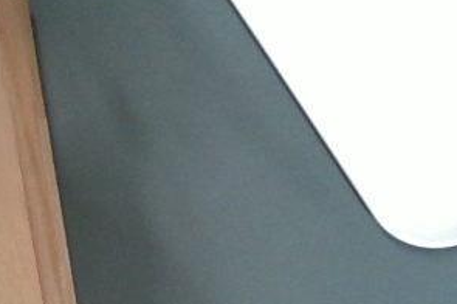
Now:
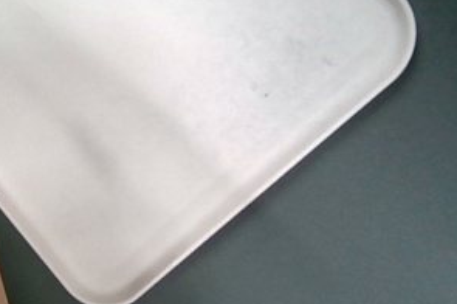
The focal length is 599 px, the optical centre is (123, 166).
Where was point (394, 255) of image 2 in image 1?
out of view
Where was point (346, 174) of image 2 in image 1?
out of view
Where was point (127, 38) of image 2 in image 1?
out of view
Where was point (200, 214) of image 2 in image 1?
out of view
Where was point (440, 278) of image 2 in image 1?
out of view
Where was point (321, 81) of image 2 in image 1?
out of view
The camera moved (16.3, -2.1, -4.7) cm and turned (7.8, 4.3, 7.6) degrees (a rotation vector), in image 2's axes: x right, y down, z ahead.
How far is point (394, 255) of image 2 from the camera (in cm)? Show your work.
Match in image 1: out of view, so can't triangulate
Depth ≈ 35.1 cm
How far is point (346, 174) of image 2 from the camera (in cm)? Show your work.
Match in image 1: out of view, so can't triangulate
Depth ≈ 35.5 cm
